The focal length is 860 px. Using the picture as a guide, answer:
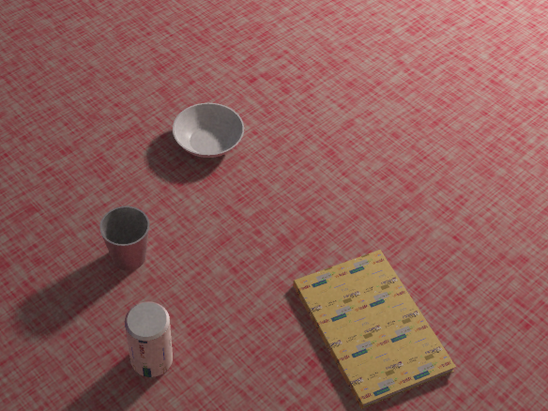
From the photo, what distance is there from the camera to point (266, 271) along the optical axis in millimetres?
1466

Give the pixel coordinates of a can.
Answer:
(149, 339)

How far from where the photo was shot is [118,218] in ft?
4.704

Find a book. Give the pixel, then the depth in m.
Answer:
(372,328), 1.389 m

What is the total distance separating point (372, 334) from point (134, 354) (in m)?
0.379

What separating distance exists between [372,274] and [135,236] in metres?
0.405

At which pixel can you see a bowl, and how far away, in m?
(208, 129), 1.657 m

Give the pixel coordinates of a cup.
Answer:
[126,232]

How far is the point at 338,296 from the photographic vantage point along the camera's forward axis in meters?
1.423

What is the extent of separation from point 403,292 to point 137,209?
46.0 centimetres

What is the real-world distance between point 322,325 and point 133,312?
31.2 centimetres

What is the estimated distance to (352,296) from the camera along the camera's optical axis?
142.5 centimetres

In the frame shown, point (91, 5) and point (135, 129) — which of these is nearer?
point (135, 129)

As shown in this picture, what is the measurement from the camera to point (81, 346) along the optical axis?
135.8 cm

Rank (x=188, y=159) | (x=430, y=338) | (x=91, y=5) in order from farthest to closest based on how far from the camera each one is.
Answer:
(x=91, y=5)
(x=188, y=159)
(x=430, y=338)

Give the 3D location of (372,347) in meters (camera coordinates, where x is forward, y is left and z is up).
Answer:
(1.368, -0.155, -0.223)

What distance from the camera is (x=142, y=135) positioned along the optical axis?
1645 mm

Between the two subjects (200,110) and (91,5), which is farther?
(91,5)

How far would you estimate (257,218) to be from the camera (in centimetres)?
153.6

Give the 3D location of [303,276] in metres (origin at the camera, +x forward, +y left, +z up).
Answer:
(1.464, -0.050, -0.120)

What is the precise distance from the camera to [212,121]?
5.455 feet
